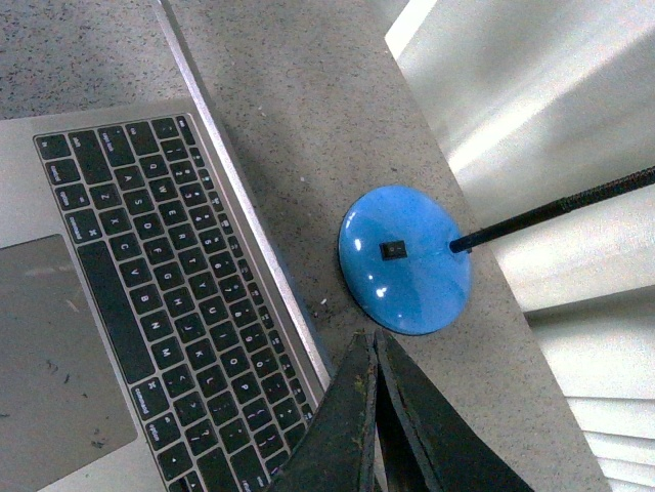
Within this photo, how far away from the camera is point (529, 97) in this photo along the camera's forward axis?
354mm

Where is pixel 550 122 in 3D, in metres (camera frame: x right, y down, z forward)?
(0.189, -0.109, 0.343)

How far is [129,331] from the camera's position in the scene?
10.00 inches

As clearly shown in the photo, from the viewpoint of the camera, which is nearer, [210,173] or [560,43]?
[210,173]

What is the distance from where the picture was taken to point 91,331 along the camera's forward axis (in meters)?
0.25

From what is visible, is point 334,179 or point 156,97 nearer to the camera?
point 156,97

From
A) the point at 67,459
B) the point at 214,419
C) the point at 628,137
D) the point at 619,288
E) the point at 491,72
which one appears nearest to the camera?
the point at 67,459

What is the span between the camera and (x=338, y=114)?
397 mm

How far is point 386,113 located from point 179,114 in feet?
0.69

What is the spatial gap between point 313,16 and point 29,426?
16.77 inches

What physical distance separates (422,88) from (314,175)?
20.1 centimetres

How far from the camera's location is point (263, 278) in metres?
0.30

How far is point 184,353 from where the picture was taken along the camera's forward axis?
0.26 m

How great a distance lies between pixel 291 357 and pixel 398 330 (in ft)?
0.33

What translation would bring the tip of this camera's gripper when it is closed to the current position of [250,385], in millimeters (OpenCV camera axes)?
(-60, 68, 174)

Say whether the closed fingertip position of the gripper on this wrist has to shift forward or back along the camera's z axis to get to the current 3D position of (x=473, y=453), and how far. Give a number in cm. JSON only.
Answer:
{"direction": "back", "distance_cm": 3.9}

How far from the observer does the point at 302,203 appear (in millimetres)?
348

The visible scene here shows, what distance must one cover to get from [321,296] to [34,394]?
0.19 meters

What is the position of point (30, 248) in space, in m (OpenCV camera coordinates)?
(-0.181, -0.001, 0.246)

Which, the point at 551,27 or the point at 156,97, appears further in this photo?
the point at 551,27

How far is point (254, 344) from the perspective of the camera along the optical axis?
284 millimetres

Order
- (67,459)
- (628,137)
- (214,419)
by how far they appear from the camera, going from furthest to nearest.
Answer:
(628,137)
(214,419)
(67,459)

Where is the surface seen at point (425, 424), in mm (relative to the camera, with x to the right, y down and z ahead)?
(16, 29, 67)

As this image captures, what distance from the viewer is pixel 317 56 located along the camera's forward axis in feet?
1.34

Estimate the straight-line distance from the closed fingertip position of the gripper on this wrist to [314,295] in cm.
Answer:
22.6

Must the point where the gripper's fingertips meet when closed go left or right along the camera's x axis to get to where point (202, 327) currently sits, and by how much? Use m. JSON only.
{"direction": "left", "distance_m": 0.092}

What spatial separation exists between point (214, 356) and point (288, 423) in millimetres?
69
